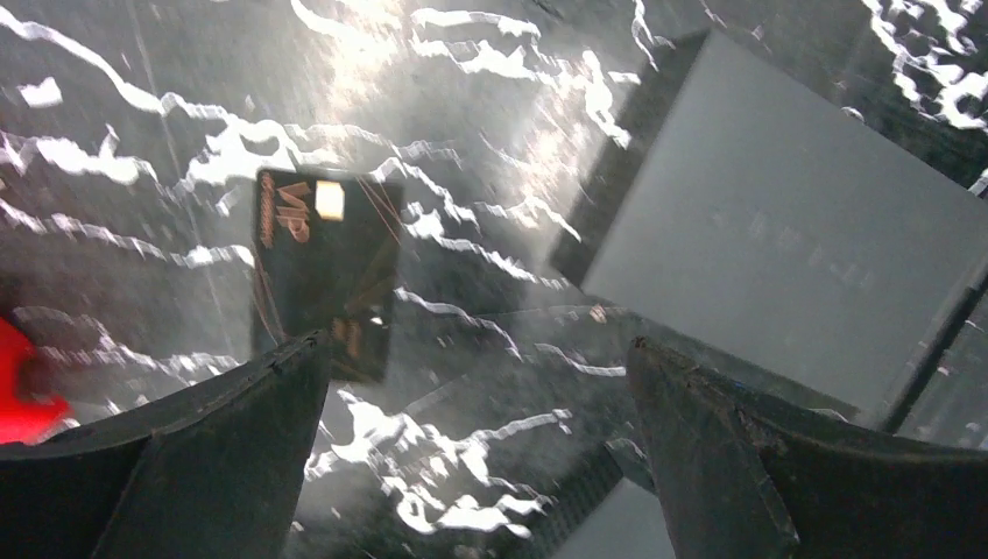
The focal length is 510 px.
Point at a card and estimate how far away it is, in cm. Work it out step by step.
Location: (327, 221)
Endpoints: (255, 272), (394, 280)
Size in pixels = sqrt((394 - 255)^2 + (280 - 272)^2) = 139 px
True size: about 5.2 cm
Distance from the camera = focal length * true size / size in pixels = 510 * 5.2 / 139 = 19.1 cm
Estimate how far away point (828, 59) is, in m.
0.202
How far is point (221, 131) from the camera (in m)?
0.172
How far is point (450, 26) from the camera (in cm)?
17.5
